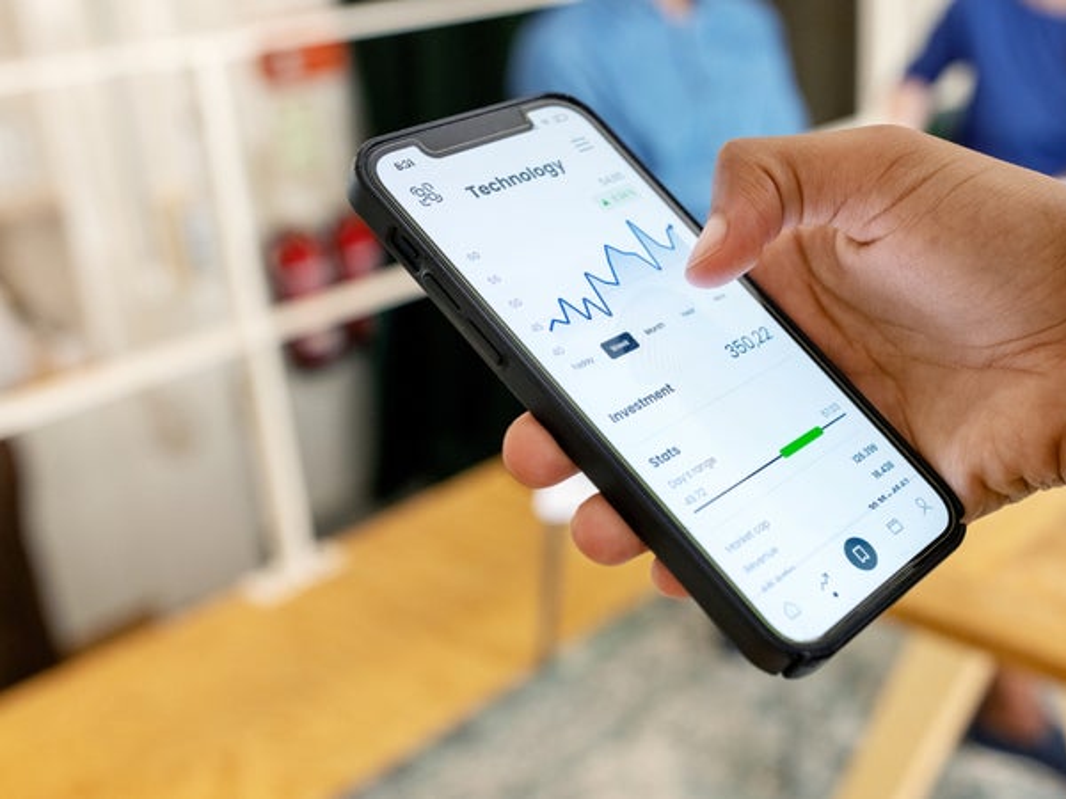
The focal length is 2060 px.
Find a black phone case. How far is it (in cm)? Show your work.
Location: (572, 419)
Edge pixels: (370, 142), (850, 638)
Apparent size = sqrt((850 - 370)^2 + (638 - 142)^2) = 690 px
Physical size ≈ 13.7 cm
Depth = focal length * physical size / apparent size = 2060 * 13.7 / 690 = 40.9 cm
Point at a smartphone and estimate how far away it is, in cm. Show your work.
Location: (660, 373)
Edge pixels: (420, 128), (889, 602)
Apparent size = sqrt((889 - 420)^2 + (602 - 128)^2) = 667 px
Physical size ≈ 13.6 cm
Depth = focal length * physical size / apparent size = 2060 * 13.6 / 667 = 42.0 cm
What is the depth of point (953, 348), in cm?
46.7
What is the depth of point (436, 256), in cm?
40.8
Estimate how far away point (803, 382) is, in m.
0.444
